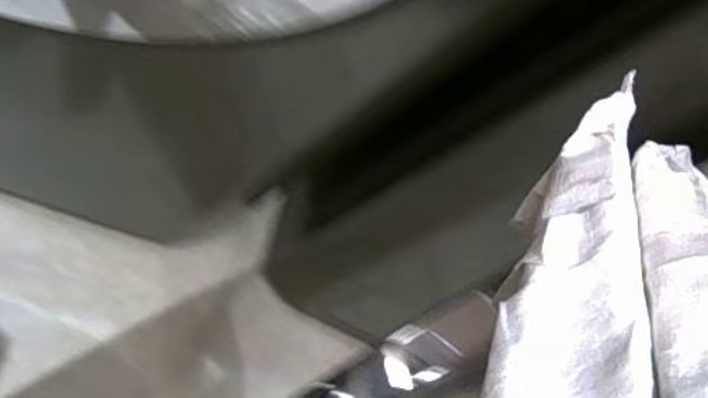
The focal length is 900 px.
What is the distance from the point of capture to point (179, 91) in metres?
0.655

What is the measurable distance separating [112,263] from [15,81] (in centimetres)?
30.8

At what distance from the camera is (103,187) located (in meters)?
0.808

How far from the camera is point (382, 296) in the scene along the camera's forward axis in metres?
0.838

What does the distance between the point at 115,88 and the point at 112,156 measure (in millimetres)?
107

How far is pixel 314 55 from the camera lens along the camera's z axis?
60.2 cm

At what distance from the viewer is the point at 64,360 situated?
2.946 feet

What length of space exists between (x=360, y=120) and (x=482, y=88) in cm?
10.8

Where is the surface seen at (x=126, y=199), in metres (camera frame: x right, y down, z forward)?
(-0.185, 0.000, 0.827)

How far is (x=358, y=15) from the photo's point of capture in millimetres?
554

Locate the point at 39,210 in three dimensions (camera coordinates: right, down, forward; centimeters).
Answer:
(-26.3, 0.9, 86.2)

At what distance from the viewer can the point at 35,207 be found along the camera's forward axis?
2.813 ft

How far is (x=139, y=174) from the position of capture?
0.779 m

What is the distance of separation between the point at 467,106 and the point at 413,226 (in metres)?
0.138

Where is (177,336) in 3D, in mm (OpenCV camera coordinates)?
(-167, 134, 950)

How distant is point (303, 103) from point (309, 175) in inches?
4.50

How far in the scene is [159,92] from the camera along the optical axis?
0.658 metres
